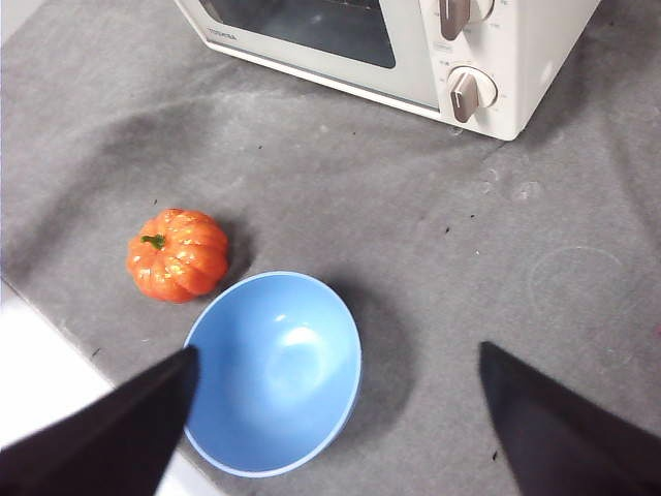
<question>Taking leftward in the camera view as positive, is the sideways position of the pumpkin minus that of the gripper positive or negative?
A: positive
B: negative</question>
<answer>A</answer>
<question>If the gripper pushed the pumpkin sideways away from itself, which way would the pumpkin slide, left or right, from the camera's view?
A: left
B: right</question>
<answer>A</answer>
